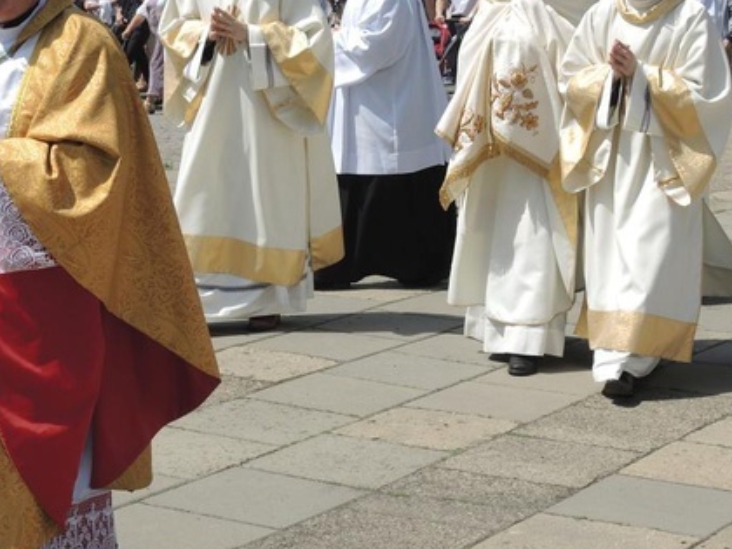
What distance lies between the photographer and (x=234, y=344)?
26.1 ft

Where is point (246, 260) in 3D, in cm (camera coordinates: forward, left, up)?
(818, 52, 6)

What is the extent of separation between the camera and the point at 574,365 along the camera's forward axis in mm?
7653

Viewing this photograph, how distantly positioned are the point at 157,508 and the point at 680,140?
2544mm

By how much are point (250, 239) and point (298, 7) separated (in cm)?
105

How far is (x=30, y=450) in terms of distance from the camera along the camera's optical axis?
169 inches

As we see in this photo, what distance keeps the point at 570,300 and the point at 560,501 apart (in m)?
1.89

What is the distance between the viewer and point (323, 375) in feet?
24.2

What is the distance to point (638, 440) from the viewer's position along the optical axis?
6.48m

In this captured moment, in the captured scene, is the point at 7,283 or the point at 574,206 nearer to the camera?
the point at 7,283

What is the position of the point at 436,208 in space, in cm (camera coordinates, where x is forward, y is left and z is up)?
(942, -35, 33)

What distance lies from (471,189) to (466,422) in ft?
4.20

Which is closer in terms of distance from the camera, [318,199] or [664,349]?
[664,349]

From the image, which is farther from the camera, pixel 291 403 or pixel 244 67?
pixel 244 67

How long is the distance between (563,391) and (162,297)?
294 cm

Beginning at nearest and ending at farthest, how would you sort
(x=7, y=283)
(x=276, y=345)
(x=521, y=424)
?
(x=7, y=283), (x=521, y=424), (x=276, y=345)

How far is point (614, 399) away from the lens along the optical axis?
7.04m

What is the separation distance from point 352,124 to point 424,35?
1.84 feet

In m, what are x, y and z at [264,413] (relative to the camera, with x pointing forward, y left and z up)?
(6.73, 0.36, -0.50)

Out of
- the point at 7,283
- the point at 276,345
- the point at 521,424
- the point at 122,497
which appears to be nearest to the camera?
the point at 7,283

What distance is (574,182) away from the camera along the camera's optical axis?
718cm

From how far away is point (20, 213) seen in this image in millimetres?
4294

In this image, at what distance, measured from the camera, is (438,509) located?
5604 mm
